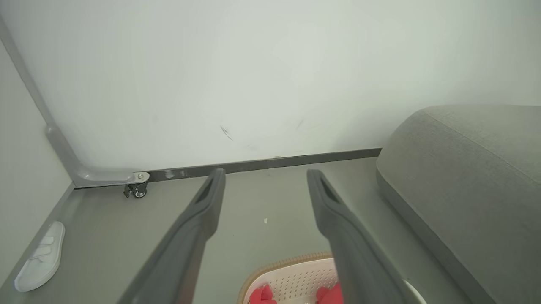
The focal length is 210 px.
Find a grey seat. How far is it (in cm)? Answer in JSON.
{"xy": [459, 161], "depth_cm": 43.2}
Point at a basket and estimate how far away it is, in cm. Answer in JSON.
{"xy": [296, 275], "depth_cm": 37.1}
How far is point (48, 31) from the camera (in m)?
0.414
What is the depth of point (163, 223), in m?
0.569
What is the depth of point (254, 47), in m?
0.539
